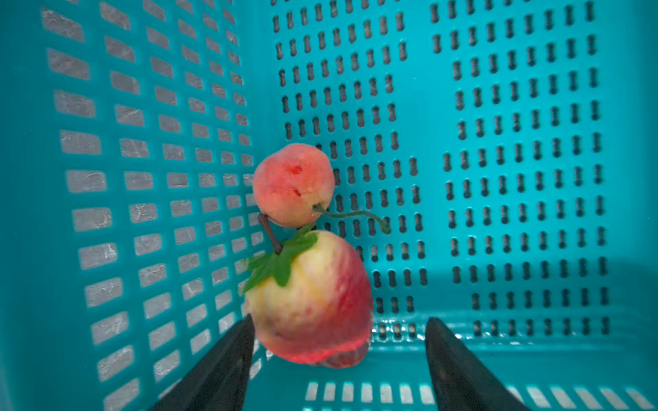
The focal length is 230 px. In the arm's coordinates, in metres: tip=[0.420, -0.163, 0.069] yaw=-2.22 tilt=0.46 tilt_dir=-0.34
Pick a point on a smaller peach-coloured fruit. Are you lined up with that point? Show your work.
Smaller peach-coloured fruit: pixel (294, 185)
Going straight down, the gripper lands at: (332, 332)
Error right in the image ≈ -0.020 m
Error up in the image ≈ 0.058 m
Image right, in the arm's axes = (cos(yaw), sin(yaw)) = (cos(-2.22), sin(-2.22)) = (-0.605, -0.797)
Image up, in the arm's axes = (-sin(yaw), cos(yaw)) = (0.797, -0.605)
Move = error right * image right + error up * image up = -0.020 * (-0.605, -0.797) + 0.058 * (0.797, -0.605) = (0.058, -0.019) m
Target = tip + move = (0.420, -0.163) + (0.058, -0.019) = (0.478, -0.182) m
Length of the move = sqrt(0.058^2 + (-0.019)^2) = 0.061 m
Lined up (within 0.02 m)? 0.061 >= 0.02, so no
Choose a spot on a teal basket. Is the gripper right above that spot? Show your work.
Teal basket: pixel (499, 178)
Going straight down, the gripper lands at: (332, 332)
Error right in the image ≈ 0.086 m
Error up in the image ≈ 0.062 m
Image right, in the arm's axes = (cos(yaw), sin(yaw)) = (cos(-2.22), sin(-2.22)) = (-0.605, -0.797)
Image up, in the arm's axes = (-sin(yaw), cos(yaw)) = (0.797, -0.605)
Move = error right * image right + error up * image up = 0.086 * (-0.605, -0.797) + 0.062 * (0.797, -0.605) = (-0.003, -0.106) m
Target = tip + move = (0.420, -0.163) + (-0.003, -0.106) = (0.417, -0.269) m
Length of the move = sqrt((-0.003)^2 + (-0.106)^2) = 0.106 m
Lined up (within 0.02 m)? 0.106 >= 0.02, so no
